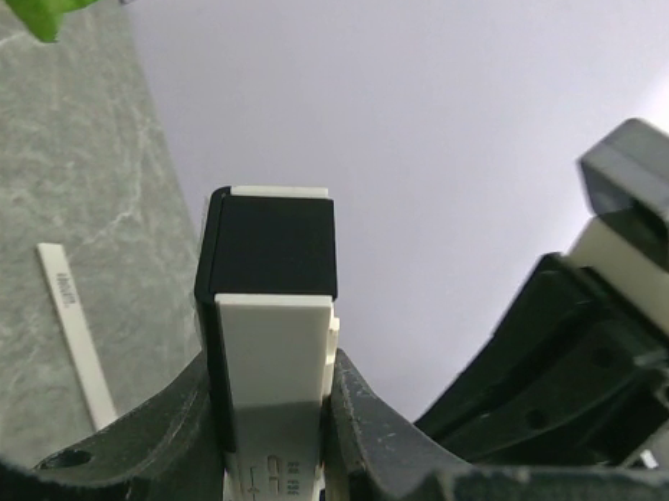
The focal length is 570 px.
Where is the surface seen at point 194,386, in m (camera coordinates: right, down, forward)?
(-0.027, 0.027, 0.107)

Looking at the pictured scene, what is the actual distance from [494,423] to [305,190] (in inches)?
5.83

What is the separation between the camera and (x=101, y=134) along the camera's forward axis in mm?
595

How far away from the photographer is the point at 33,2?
25.4 cm

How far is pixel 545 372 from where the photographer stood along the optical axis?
0.695ft

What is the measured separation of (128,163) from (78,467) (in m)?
0.624

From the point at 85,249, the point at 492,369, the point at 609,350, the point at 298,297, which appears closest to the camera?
the point at 298,297

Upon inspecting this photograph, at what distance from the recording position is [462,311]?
0.772 m

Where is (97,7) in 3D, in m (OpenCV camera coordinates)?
(-0.307, -0.313, 0.729)

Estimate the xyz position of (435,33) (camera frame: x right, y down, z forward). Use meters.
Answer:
(0.139, -0.300, 0.812)

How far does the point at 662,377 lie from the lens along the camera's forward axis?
202 millimetres

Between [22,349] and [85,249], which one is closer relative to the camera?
[22,349]

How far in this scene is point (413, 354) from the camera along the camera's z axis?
2.542 feet

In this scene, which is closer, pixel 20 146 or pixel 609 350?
pixel 609 350

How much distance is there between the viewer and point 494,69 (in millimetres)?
797

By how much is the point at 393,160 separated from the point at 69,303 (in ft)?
1.666

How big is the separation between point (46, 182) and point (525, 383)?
40.1 cm

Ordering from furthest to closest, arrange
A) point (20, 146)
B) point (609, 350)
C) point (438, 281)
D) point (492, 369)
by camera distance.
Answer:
point (438, 281) > point (20, 146) > point (492, 369) > point (609, 350)

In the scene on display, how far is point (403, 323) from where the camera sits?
780 mm

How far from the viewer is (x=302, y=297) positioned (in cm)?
8.8

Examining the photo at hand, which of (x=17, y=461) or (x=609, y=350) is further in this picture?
(x=17, y=461)

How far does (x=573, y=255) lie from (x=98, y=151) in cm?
48.8

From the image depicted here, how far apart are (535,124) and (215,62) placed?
46.7cm
